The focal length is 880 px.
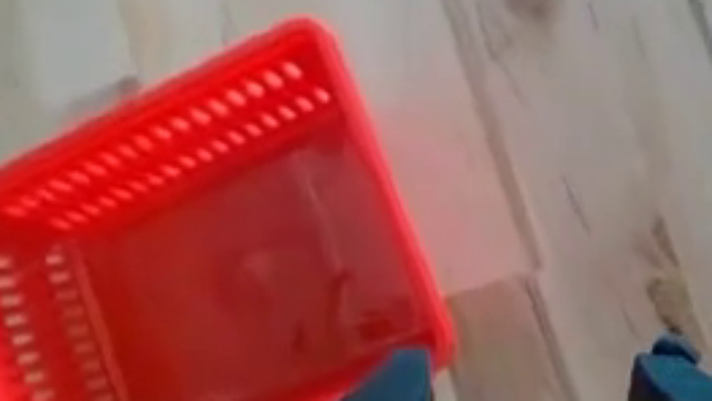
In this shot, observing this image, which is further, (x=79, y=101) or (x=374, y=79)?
(x=79, y=101)

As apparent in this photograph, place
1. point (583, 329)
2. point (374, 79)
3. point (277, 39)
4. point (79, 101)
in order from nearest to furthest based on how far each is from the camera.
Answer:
point (277, 39) < point (583, 329) < point (374, 79) < point (79, 101)

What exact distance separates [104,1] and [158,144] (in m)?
0.091

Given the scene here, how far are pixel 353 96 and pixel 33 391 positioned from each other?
0.150m

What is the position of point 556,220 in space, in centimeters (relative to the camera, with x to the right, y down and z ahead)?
(7.1, 0.7, 30.5)

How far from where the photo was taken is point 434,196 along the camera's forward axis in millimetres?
319

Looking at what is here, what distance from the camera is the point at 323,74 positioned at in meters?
0.297

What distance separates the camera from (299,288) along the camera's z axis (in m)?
0.328

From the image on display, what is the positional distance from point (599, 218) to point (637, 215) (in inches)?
0.51

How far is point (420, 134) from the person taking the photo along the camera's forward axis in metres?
0.322

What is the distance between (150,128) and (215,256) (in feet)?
0.203

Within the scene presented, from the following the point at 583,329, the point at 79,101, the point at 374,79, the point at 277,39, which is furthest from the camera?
the point at 79,101

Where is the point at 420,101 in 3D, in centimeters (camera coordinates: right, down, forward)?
(2.5, -3.6, 32.4)

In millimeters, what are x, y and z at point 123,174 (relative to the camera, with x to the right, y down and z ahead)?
(-81, -9, 322)

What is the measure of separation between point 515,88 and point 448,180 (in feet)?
0.134

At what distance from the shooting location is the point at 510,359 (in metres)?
0.305

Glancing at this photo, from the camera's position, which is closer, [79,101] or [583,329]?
[583,329]

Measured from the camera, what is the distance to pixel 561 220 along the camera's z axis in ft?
0.998

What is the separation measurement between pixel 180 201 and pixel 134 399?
77 millimetres

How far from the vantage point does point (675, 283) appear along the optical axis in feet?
0.955

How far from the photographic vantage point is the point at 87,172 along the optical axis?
0.312 metres

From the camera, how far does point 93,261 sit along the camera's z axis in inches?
13.89

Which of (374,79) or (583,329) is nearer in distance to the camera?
(583,329)
